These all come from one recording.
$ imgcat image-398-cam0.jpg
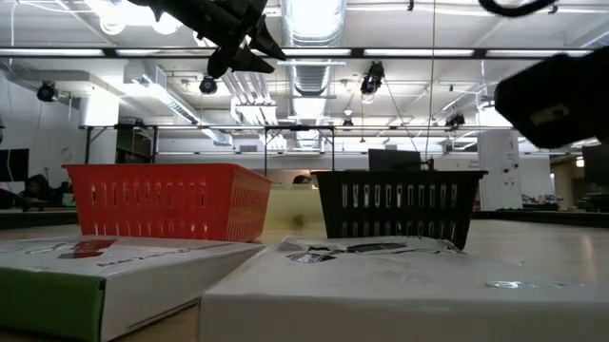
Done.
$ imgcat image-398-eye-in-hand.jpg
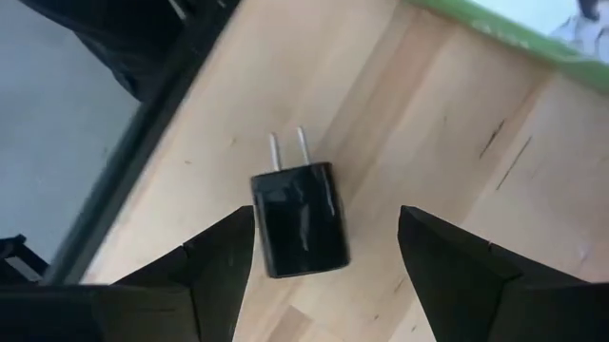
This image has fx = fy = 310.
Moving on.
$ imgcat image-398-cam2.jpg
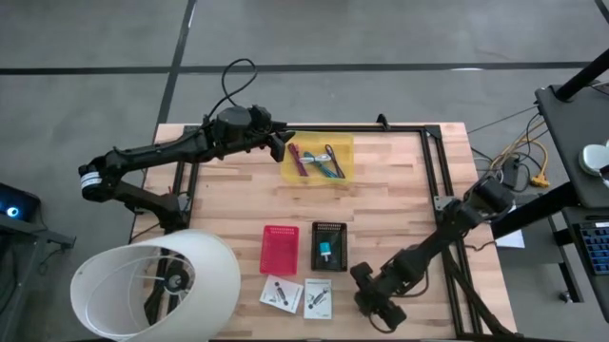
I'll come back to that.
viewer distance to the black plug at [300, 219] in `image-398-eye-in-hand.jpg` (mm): 113
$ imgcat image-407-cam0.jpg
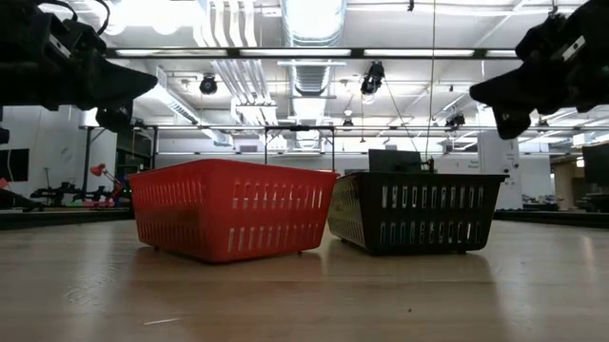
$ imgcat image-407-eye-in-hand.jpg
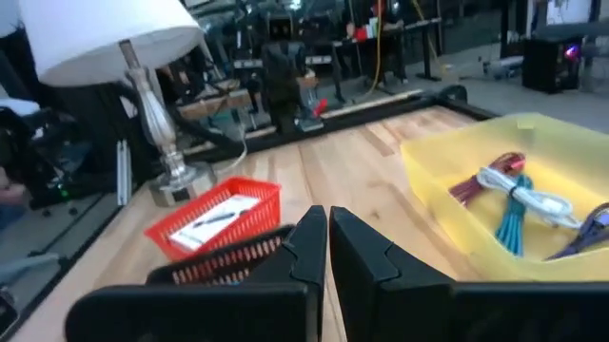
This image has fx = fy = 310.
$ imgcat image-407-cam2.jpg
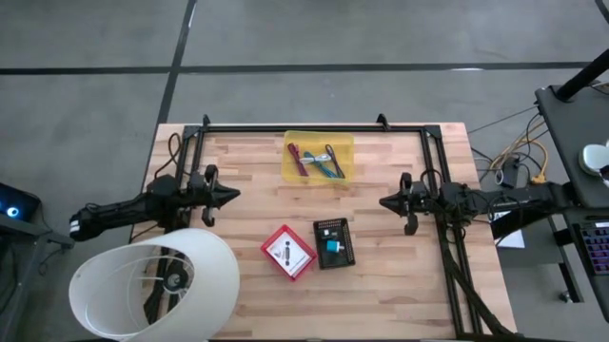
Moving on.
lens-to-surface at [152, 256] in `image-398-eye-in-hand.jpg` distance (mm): 151
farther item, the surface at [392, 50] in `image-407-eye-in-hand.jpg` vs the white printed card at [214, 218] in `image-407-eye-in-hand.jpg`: surface at [392, 50] in `image-407-eye-in-hand.jpg`
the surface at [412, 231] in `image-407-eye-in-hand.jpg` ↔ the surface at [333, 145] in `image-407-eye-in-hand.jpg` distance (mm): 337
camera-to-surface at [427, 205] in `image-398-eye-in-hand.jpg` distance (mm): 131
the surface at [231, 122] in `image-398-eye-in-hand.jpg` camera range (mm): 148
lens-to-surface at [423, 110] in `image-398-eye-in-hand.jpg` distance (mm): 134
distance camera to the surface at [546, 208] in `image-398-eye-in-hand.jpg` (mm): 123
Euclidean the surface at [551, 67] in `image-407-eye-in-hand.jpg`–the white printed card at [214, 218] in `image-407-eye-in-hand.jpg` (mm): 3877
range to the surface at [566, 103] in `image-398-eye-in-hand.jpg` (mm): 124
